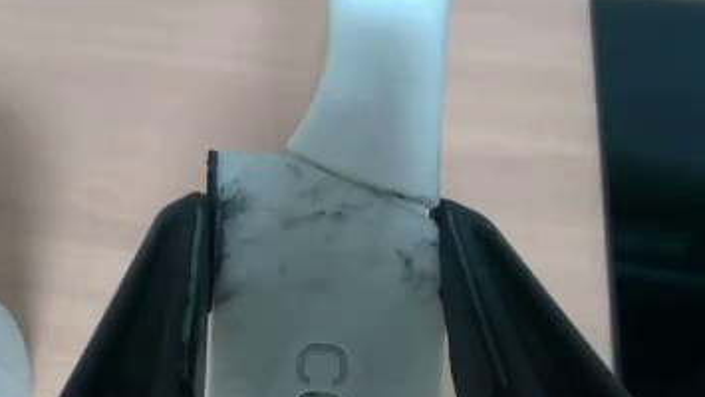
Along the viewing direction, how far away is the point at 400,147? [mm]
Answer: 137 millimetres
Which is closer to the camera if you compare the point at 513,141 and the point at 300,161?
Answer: The point at 300,161
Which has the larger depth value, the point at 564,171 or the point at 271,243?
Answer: The point at 564,171
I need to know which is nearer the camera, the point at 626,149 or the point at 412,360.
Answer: The point at 412,360
